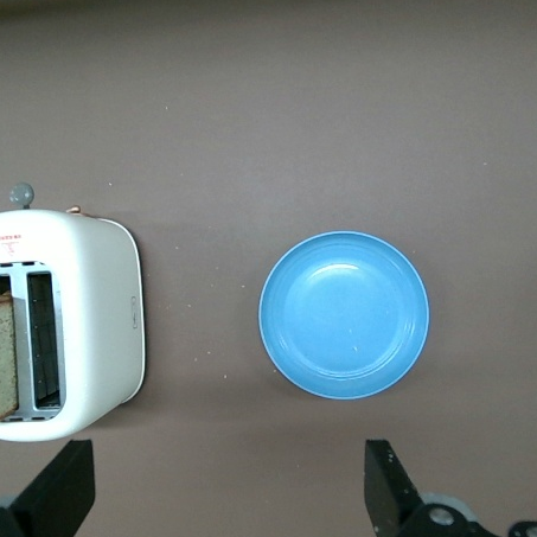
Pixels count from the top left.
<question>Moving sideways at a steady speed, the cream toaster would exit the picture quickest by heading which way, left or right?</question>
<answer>left</answer>
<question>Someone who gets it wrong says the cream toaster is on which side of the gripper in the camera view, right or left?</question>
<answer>right</answer>
